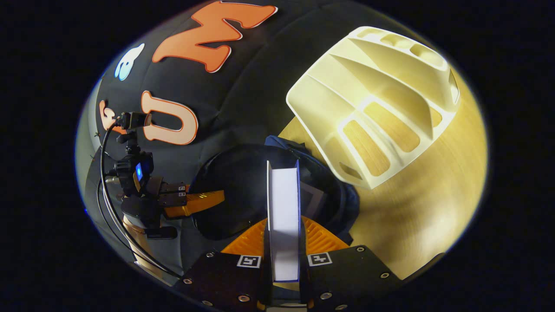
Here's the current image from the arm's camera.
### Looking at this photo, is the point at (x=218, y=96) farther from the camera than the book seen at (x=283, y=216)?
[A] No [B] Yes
[B] Yes

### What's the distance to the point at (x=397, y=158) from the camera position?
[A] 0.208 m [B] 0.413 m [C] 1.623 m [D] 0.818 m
[A] 0.208 m

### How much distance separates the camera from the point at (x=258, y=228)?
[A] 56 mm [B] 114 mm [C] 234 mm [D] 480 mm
[B] 114 mm

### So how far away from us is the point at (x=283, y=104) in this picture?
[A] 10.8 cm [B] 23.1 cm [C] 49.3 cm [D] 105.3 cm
[C] 49.3 cm

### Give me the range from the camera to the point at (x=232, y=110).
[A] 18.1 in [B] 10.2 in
[A] 18.1 in

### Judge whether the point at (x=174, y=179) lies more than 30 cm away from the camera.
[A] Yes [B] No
[A] Yes

